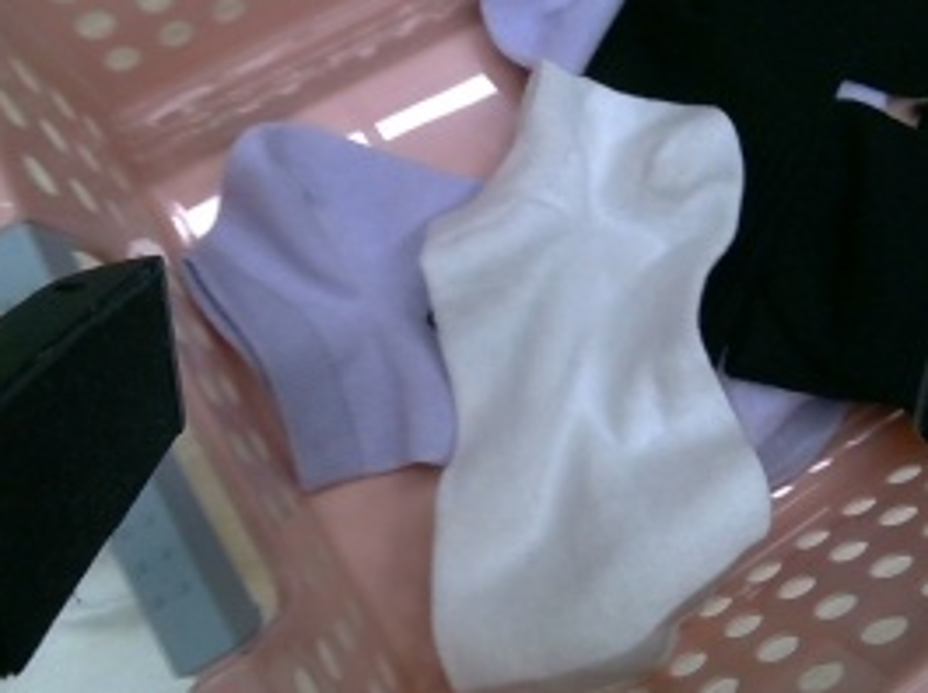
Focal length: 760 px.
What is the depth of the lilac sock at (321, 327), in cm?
20.4
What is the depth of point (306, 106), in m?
0.218
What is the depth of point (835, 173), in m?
0.207
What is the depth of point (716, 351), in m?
0.197
